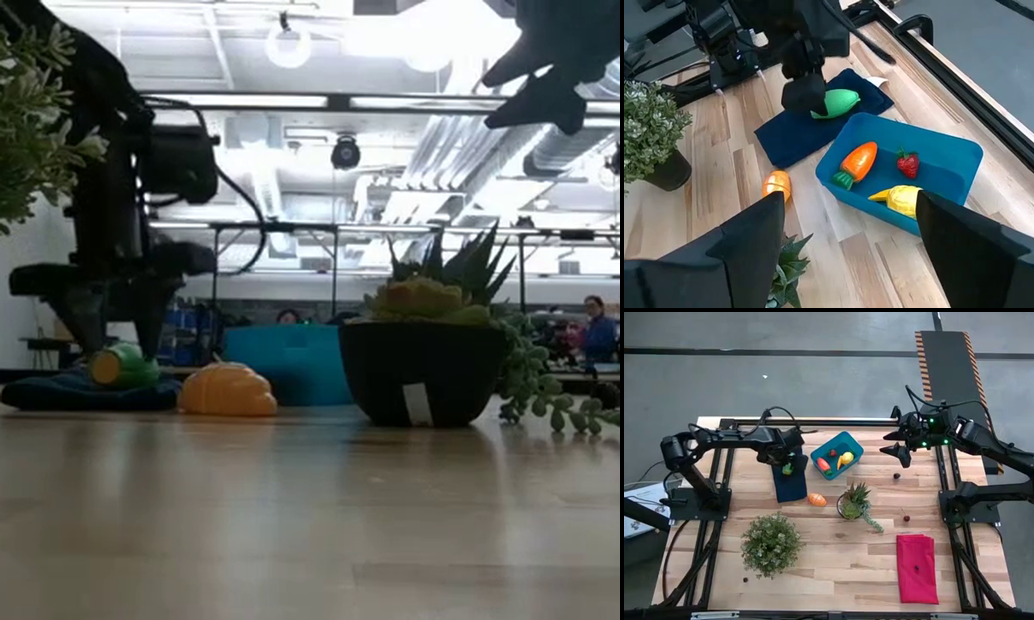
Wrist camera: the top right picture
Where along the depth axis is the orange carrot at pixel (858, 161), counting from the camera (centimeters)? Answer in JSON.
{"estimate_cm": 40.5}

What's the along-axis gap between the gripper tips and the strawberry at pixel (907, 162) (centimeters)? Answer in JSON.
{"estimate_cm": 26.6}

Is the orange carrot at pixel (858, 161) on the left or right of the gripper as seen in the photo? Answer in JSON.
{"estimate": "right"}

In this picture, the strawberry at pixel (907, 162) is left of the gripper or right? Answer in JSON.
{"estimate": "right"}

